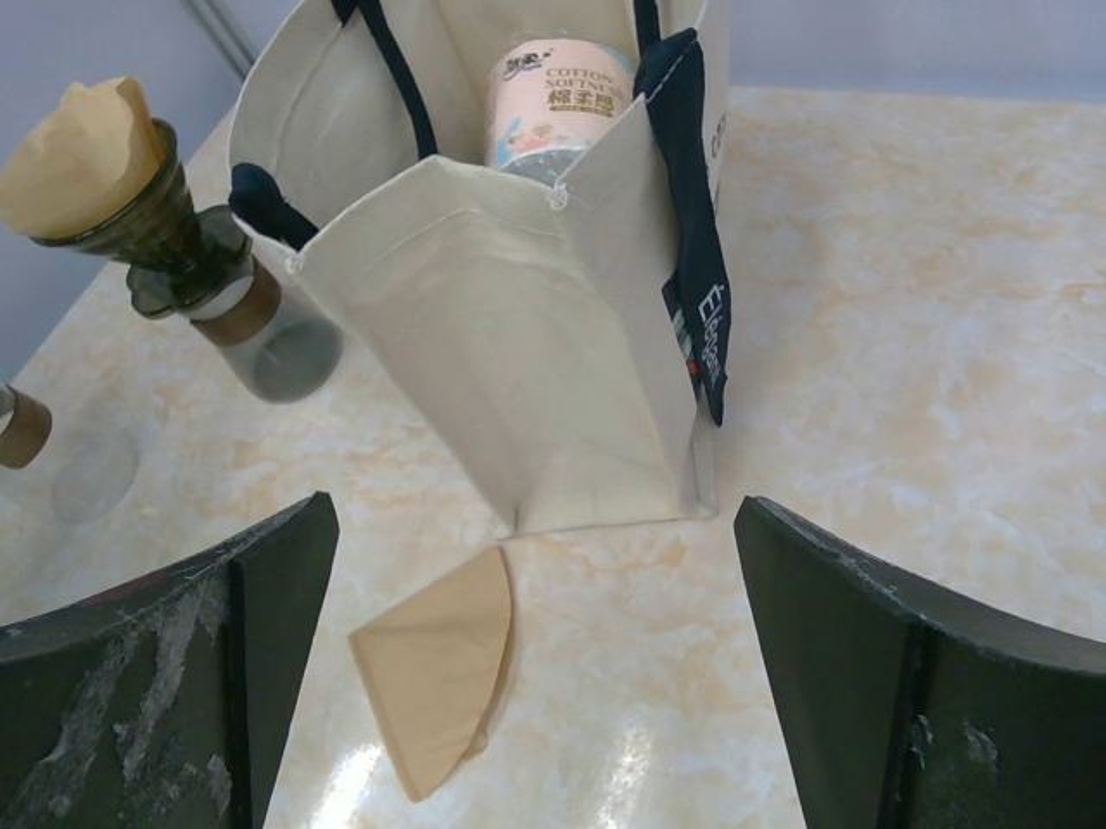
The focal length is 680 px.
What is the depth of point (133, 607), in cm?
8.5
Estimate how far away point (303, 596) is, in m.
0.129
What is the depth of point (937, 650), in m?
0.075
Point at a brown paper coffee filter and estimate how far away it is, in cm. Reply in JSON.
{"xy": [90, 156], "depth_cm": 37.5}
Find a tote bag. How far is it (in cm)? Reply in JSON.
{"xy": [502, 292], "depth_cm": 31.0}
